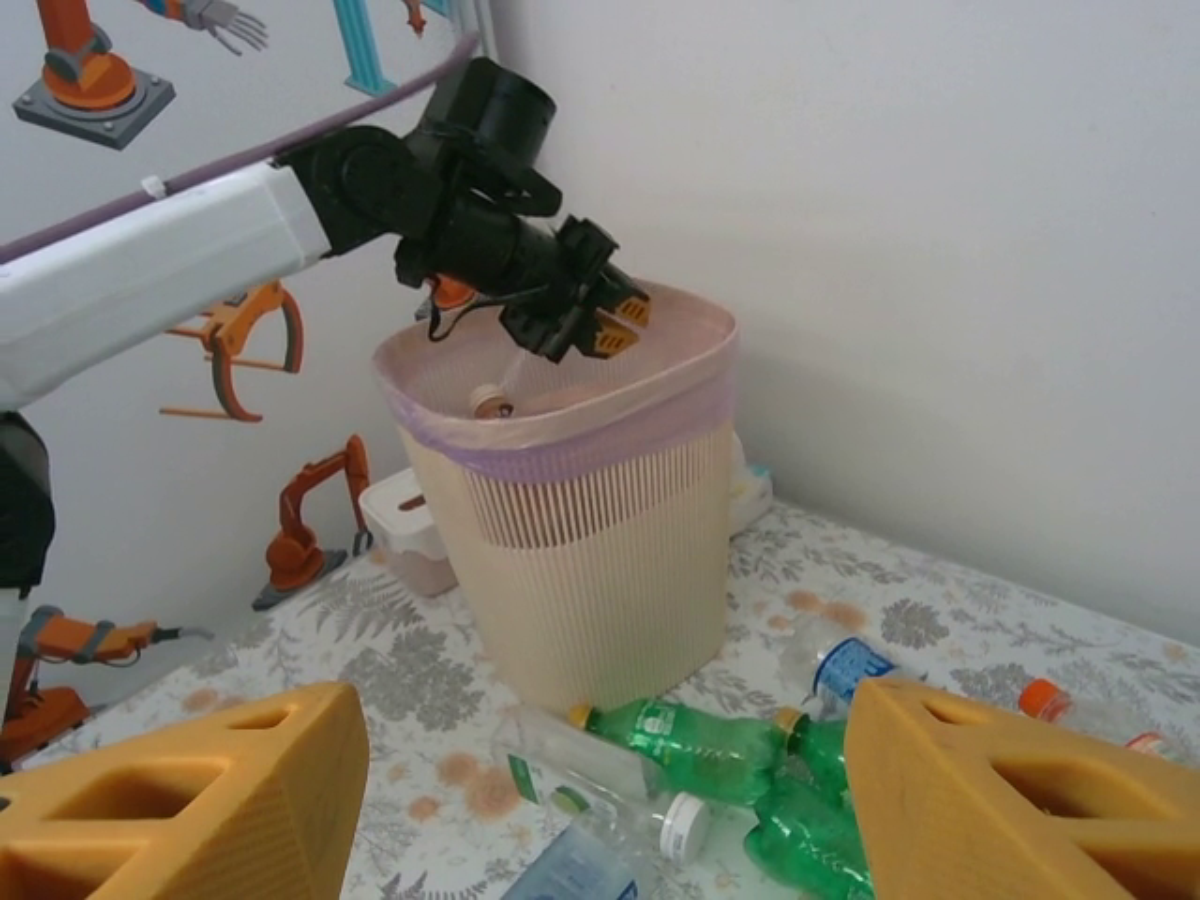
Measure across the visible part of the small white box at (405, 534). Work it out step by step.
True size: about 14.1 cm
Edges: (383, 480), (430, 595)
Size in the image = sqrt((430 - 383)^2 + (595 - 480)^2) = 124 px
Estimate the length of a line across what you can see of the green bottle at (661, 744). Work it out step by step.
True size: about 14.4 cm
Edges: (582, 728), (774, 768)
Size in the image = sqrt((774 - 582)^2 + (768 - 728)^2) = 196 px
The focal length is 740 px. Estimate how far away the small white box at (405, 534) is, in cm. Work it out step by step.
Distance from the camera = focal length * true size / size in the image = 740 * 14.1 / 124 = 84.1 cm
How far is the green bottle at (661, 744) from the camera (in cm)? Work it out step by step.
Distance from the camera = focal length * true size / size in the image = 740 * 14.4 / 196 = 54.4 cm
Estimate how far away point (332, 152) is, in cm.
37.9
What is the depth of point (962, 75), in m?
0.58
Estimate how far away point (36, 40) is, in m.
0.60
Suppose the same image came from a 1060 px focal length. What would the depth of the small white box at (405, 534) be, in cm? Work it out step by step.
Distance from the camera = focal length * true size / size in the image = 1060 * 14.1 / 124 = 120.5 cm
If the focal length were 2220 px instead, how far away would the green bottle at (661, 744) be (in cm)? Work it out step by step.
Distance from the camera = focal length * true size / size in the image = 2220 * 14.4 / 196 = 163.1 cm
